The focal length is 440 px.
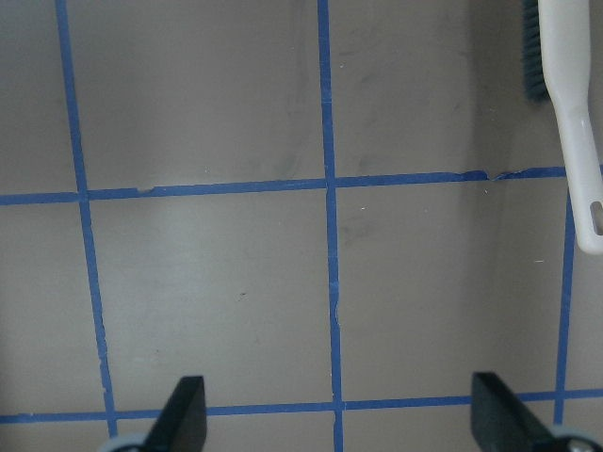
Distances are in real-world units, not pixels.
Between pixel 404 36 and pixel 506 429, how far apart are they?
0.369 m

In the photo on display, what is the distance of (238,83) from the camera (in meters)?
0.413

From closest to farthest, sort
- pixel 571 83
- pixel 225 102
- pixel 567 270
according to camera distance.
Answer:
pixel 571 83 < pixel 225 102 < pixel 567 270

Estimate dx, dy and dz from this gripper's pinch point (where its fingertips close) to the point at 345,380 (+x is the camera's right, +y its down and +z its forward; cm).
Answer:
(3.0, 10.9, 30.5)

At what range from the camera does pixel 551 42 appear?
356 mm

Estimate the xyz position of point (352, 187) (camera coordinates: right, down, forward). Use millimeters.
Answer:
(45, -35, 430)

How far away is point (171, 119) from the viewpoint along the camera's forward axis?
16.48 inches

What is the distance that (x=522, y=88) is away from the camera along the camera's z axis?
0.413 m

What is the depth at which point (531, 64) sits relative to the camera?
0.410 m

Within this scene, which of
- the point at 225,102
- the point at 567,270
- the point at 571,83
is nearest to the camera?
the point at 571,83

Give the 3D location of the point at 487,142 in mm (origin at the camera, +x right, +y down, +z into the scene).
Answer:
(175, -78, 422)

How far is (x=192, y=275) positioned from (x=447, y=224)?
0.262 metres

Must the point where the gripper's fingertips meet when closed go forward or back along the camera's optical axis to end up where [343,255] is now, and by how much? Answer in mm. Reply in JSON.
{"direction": "forward", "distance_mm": 282}

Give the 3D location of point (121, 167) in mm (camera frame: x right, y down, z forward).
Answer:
(-182, -55, 427)

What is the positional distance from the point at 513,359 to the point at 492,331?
39 millimetres

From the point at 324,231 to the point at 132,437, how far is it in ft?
1.023

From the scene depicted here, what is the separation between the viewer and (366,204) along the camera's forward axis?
17.03 inches

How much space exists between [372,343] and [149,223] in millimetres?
260

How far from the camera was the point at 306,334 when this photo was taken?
456mm

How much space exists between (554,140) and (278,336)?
0.337 metres

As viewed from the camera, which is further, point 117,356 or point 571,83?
point 117,356

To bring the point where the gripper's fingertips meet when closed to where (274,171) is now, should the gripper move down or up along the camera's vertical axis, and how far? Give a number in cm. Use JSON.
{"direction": "up", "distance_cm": 11.0}

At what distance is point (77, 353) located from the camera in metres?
0.460

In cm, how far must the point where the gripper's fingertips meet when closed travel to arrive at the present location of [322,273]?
28.5

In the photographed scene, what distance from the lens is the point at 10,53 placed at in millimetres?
407

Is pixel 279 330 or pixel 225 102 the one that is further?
pixel 279 330

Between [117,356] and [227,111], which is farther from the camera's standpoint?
[117,356]
